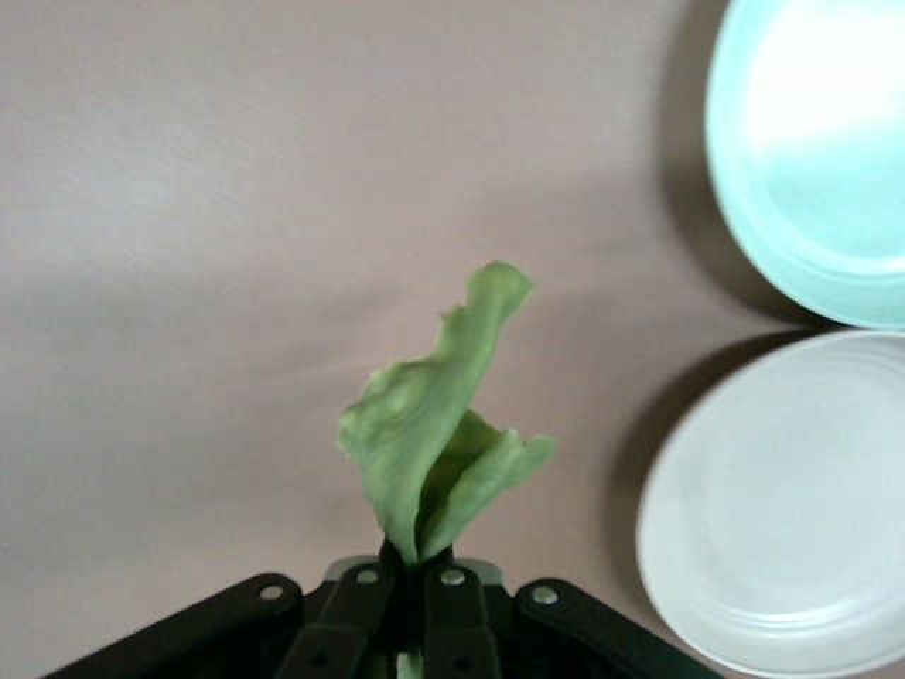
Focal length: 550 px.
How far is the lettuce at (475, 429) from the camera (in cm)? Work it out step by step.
True size ≈ 4.4 cm
Edge pixels: (407, 361), (525, 479)
Size in the image = √((525 − 407)² + (479 − 361)²) = 167 px
Depth = focal length × true size ÷ size in the image = 550 × 4.4 ÷ 167 = 14.5 cm
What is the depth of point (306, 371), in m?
0.27
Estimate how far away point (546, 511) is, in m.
0.29
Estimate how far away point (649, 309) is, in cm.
26.7
